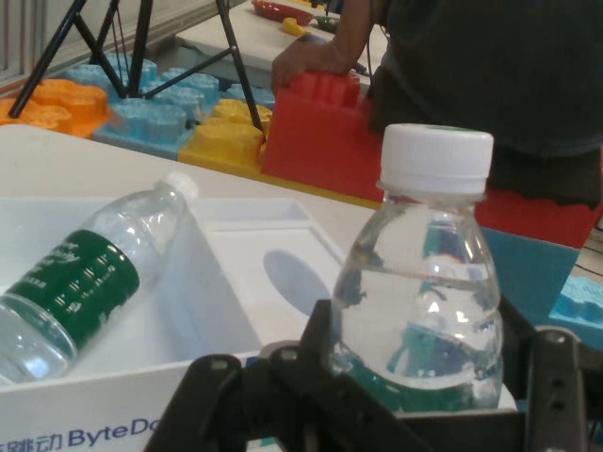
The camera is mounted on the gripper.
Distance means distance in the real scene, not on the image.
### How far apart, point to point, are pixel 186,303 and pixel 90,350?
About 86 millimeters.

### What's the length of the vector from pixel 445,227 to pixel 156,37?
About 1791 millimeters.

### In terms of distance to the camera, which is greater: pixel 233,245 or pixel 574,249?
Pixel 574,249.

### Can you tell if pixel 90,350 is closer to the camera than pixel 445,227? Return a boolean.
False

### Which is the far one, pixel 156,37 or pixel 186,303?
Pixel 156,37.

### Depth estimate for pixel 62,217, please.
About 438 millimeters.

